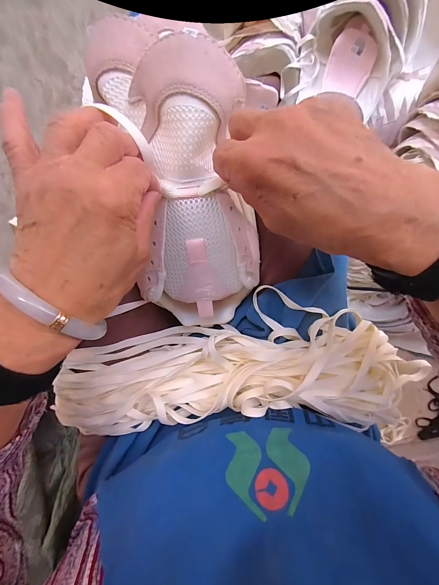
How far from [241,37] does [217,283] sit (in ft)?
2.015

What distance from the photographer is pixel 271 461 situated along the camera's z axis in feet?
0.687

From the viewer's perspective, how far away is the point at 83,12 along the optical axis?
643 millimetres

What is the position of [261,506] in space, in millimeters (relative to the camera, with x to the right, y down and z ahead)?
(31, 158, 190)

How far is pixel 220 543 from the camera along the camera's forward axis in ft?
0.572

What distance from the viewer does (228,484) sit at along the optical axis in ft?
0.659

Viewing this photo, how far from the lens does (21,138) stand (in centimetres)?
14.3

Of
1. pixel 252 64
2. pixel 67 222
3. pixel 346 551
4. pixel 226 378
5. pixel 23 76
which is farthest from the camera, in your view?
pixel 23 76

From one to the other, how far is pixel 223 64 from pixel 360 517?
310mm

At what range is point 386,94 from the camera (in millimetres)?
584

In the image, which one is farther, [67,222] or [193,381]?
[193,381]

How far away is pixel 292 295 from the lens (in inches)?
10.38

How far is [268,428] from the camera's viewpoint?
0.229 meters

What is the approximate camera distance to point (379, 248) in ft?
0.415

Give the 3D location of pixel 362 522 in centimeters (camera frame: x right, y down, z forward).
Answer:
(9.2, 14.8, 16.6)

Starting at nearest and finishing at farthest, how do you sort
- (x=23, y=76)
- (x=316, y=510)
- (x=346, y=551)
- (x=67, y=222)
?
(x=67, y=222) < (x=346, y=551) < (x=316, y=510) < (x=23, y=76)

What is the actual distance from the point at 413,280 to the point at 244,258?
125mm

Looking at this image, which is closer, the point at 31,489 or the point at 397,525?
the point at 397,525

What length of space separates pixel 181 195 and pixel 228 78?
8.2 centimetres

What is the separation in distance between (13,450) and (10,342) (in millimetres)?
92

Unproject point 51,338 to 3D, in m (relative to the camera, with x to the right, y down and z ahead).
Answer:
(-0.089, 0.024, 0.136)

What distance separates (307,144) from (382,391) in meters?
0.253

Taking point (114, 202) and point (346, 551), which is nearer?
point (114, 202)
